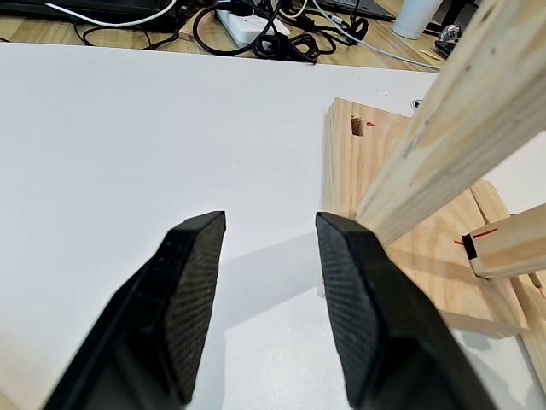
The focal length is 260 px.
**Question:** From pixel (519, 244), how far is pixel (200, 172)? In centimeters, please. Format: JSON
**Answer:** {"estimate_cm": 23.5}

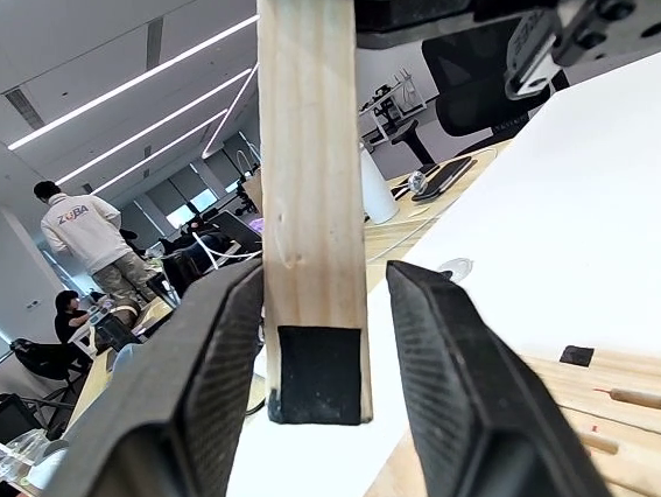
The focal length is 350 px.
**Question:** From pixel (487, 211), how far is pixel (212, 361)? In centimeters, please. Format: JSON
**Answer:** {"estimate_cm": 57.2}

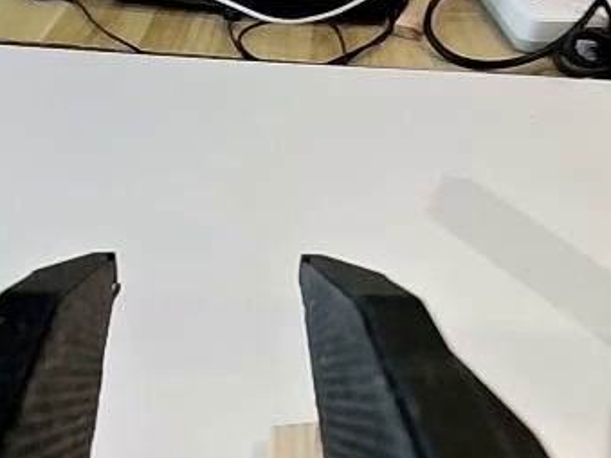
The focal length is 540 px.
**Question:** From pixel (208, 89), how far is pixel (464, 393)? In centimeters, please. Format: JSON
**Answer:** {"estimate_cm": 33.7}

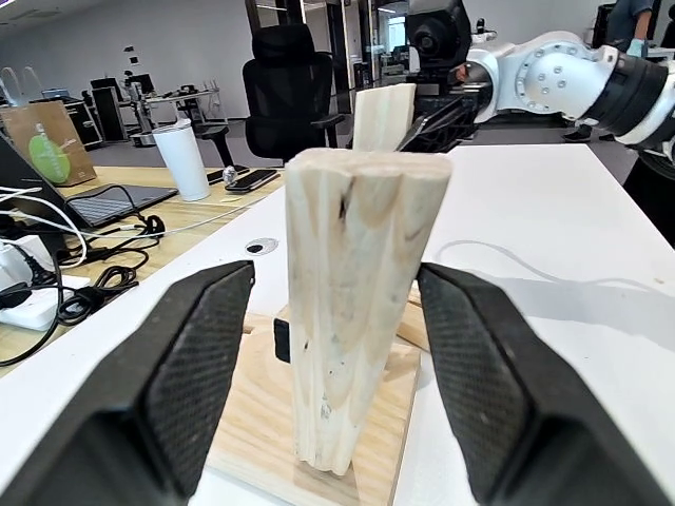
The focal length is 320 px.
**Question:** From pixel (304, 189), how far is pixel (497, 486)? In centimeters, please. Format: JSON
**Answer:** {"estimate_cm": 7.4}

